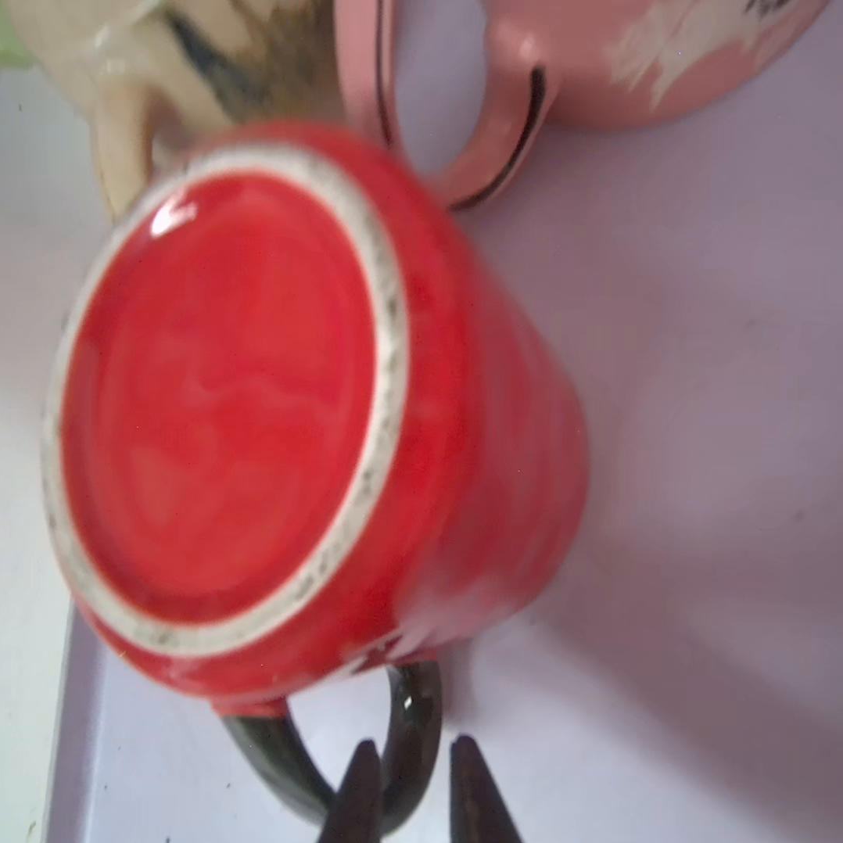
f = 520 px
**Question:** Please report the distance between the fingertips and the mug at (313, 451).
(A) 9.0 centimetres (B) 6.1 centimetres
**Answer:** (B) 6.1 centimetres

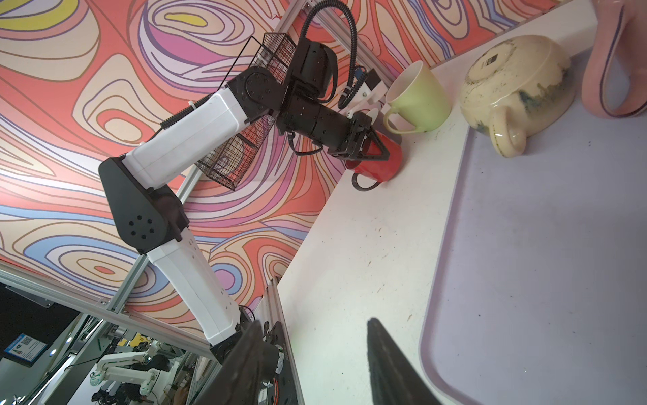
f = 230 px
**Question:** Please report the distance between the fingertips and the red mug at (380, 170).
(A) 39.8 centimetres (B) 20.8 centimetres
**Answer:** (A) 39.8 centimetres

